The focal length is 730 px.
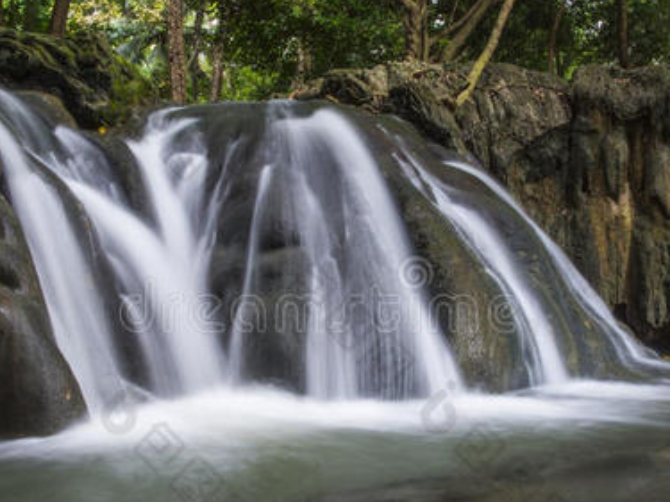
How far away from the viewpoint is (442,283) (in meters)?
5.73

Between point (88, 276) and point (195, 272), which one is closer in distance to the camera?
point (88, 276)

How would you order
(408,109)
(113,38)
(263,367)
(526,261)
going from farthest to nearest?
1. (113,38)
2. (408,109)
3. (526,261)
4. (263,367)

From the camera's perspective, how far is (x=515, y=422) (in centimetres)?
432

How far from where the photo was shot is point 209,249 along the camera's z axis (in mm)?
6081

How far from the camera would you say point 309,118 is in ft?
24.0

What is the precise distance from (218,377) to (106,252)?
127 cm

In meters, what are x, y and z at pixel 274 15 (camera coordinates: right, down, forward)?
(-1.14, -4.38, 13.88)

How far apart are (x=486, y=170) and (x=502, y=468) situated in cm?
657

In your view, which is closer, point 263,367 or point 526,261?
point 263,367

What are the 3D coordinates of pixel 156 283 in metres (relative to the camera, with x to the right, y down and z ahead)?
(-1.37, 0.25, 5.58)

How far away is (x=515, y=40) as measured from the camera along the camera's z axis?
1586 cm

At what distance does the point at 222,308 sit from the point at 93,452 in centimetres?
224

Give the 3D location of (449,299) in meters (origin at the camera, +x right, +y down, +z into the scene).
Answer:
(0.89, 0.38, 5.66)

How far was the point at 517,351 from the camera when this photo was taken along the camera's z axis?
18.9 ft

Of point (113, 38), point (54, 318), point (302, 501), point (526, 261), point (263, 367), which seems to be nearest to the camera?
point (302, 501)

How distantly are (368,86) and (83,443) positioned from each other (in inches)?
260

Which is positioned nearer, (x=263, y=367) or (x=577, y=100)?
(x=263, y=367)

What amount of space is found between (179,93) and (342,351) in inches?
405

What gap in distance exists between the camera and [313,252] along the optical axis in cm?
578

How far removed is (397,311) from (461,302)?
20.3 inches

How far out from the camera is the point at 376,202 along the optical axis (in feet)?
20.6

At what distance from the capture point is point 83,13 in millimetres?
25103
